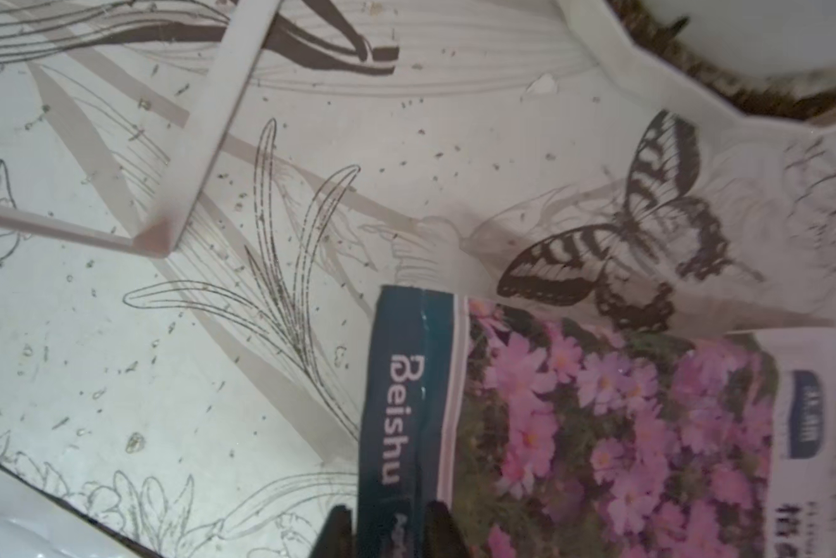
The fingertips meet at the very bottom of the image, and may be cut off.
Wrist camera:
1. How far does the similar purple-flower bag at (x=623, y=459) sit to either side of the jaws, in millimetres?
Maybe 64 mm to the right.
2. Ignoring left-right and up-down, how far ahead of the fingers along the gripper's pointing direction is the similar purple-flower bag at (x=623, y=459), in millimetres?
Estimated 23 mm.
